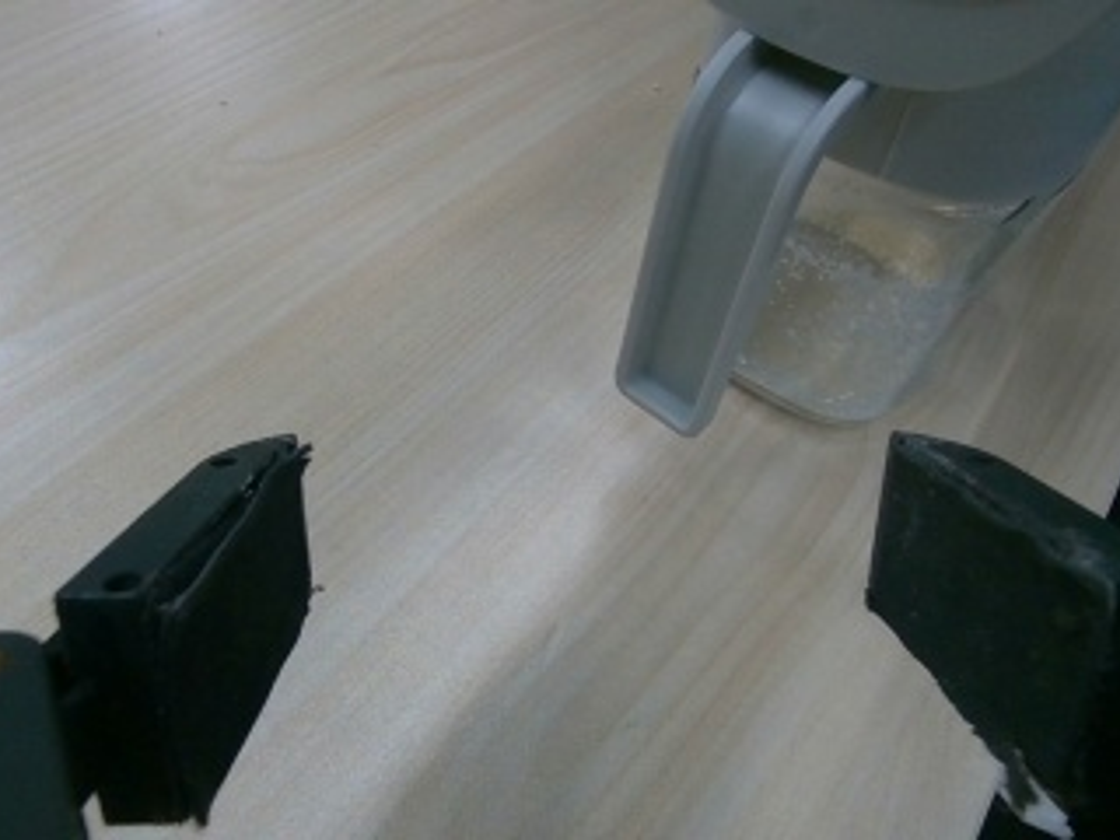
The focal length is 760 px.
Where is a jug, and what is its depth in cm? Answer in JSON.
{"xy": [894, 120], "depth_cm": 12.5}
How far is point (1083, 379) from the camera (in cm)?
20.0
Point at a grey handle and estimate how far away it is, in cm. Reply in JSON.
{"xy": [771, 103], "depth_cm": 11.6}
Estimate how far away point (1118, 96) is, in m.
0.125
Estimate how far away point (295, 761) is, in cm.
13.8
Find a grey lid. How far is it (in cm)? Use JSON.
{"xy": [925, 43], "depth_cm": 10.1}
